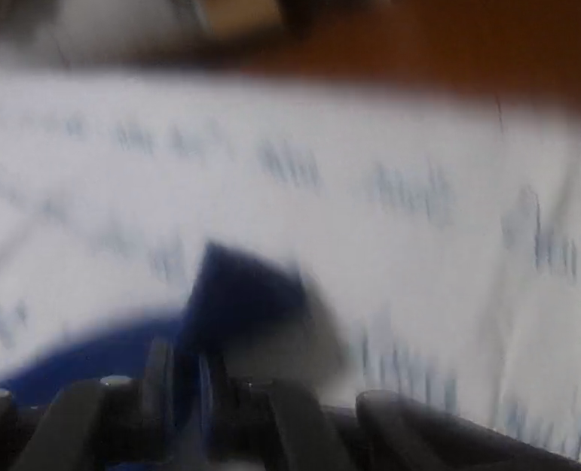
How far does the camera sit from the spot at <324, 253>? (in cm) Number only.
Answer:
21.7
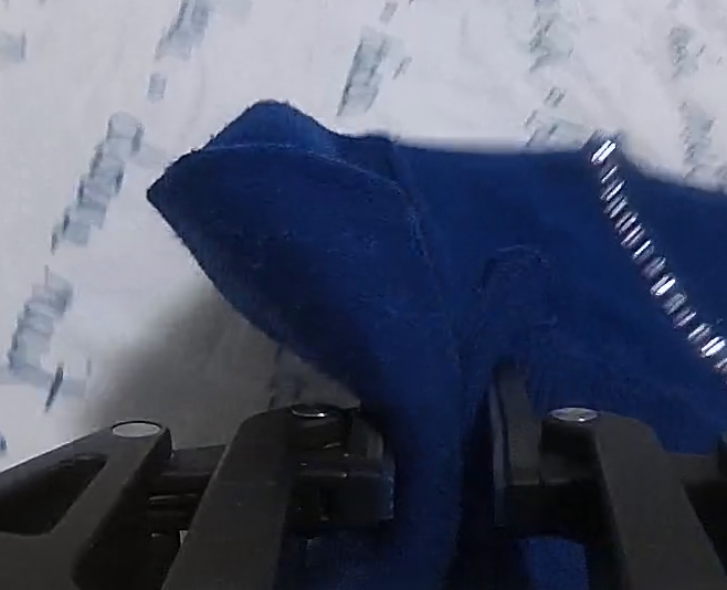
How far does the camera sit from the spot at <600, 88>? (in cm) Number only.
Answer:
30.9
